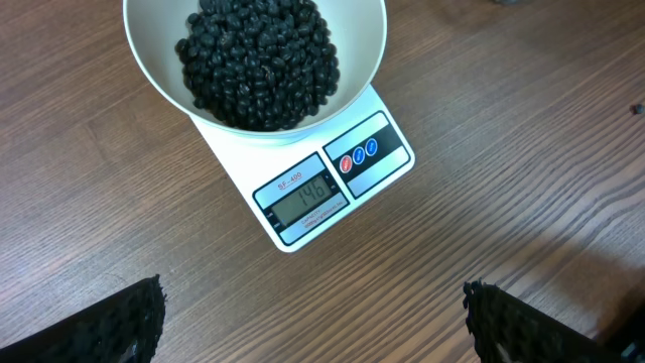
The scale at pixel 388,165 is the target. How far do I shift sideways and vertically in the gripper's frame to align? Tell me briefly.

The gripper should go 5.9 centimeters right and 4.6 centimeters down.

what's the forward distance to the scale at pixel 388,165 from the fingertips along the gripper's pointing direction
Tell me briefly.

20.6 centimeters.

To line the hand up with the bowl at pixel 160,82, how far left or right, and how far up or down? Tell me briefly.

Approximately 10.2 centimeters left and 3.9 centimeters up.

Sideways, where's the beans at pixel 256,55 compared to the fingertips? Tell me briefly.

That's 5.1 centimeters left.

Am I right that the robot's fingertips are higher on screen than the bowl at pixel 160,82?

No.

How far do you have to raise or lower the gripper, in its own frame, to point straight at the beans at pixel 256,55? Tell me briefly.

The beans at pixel 256,55 are 4.9 centimeters up.

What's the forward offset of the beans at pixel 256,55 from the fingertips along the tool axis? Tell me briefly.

19.5 centimeters more.

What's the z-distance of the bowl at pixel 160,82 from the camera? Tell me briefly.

Close to 20.5 centimeters.

